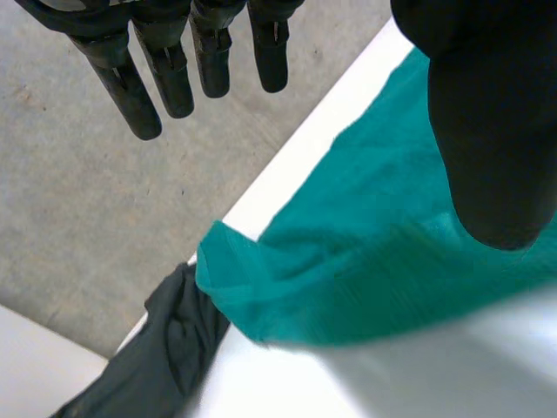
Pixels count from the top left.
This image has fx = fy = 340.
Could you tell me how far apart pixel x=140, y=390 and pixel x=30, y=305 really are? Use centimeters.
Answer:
~46.2cm.
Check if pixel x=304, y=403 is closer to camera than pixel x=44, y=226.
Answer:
Yes.
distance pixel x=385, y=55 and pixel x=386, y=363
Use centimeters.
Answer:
~58.3cm.
